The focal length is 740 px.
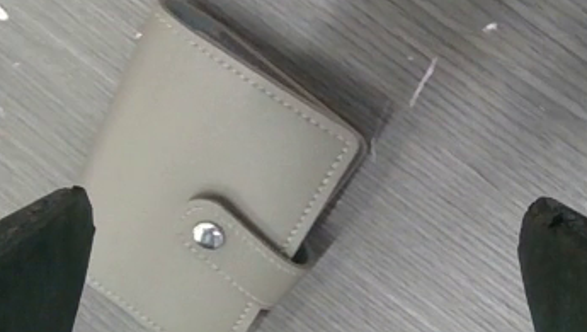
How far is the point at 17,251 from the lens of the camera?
0.118 metres

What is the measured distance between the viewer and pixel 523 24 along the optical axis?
19.5 centimetres

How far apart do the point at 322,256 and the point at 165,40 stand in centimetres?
8.7

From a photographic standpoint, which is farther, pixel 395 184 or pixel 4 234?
pixel 395 184

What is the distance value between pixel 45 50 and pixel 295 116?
0.102m

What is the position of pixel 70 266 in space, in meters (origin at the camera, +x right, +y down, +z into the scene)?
(-0.042, 0.019, 0.142)

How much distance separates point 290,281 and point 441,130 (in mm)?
66

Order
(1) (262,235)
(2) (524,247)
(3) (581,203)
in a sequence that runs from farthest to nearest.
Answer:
(1) (262,235)
(3) (581,203)
(2) (524,247)

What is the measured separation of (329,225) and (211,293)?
0.044 metres

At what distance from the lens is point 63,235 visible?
0.452 feet

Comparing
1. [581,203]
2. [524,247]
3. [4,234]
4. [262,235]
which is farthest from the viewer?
[262,235]

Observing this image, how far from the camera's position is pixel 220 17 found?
0.227 meters

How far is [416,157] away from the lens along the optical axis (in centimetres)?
22.0

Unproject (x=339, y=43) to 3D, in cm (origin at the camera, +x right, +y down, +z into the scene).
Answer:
(1.4, -3.6, 21.6)

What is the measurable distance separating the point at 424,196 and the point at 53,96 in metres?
0.135

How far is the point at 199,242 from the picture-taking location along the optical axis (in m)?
0.232

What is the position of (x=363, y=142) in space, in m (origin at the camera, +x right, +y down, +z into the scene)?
(0.020, -0.007, 0.213)

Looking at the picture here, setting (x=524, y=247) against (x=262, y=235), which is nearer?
(x=524, y=247)

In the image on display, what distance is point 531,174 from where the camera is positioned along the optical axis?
20.9 centimetres

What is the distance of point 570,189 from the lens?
0.206m

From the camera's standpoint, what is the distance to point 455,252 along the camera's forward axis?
227 mm

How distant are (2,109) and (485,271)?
181mm
